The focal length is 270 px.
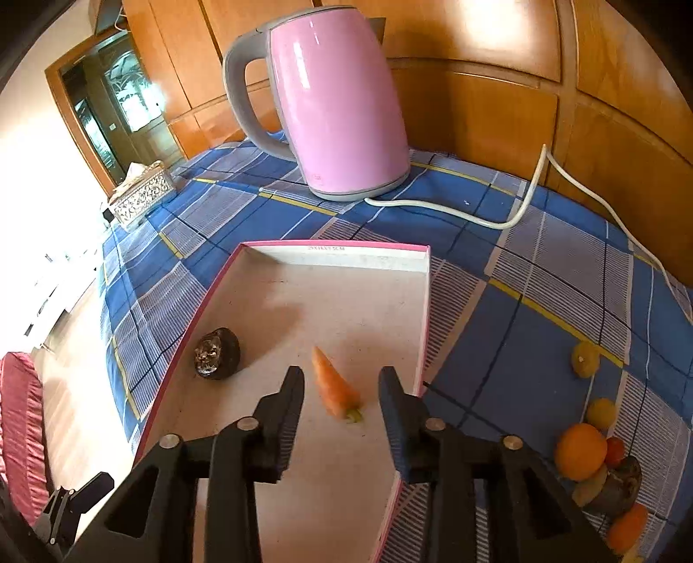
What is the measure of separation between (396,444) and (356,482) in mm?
93

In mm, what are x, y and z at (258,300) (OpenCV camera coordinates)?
(-75, -1, 237)

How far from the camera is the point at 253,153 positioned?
0.523 meters

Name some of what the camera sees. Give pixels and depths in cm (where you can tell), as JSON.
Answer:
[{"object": "patterned tissue box", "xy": [141, 199], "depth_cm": 45.3}, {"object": "shallow pink-rimmed tray", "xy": [422, 303]}, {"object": "small carrot", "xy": [336, 388], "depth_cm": 16.4}, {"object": "dark round fruit", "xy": [217, 354], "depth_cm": 18.4}, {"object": "pink electric kettle", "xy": [338, 100], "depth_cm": 21.0}]

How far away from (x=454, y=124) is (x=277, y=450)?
42.8cm

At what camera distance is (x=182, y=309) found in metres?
0.260

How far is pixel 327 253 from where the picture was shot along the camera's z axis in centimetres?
23.2

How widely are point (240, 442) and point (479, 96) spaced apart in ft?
1.396

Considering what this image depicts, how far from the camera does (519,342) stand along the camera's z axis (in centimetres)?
16.8

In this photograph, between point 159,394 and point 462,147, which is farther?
point 462,147

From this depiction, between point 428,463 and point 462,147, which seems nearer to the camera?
point 428,463

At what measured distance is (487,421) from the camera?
0.144 metres

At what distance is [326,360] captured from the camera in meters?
0.179

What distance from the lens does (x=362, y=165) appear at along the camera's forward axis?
26.6 cm

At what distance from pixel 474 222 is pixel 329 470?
0.257 m

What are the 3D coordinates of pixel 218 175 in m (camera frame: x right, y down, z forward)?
(-0.270, -0.281, 0.497)

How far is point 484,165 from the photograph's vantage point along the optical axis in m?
0.303

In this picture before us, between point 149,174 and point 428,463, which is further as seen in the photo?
point 149,174
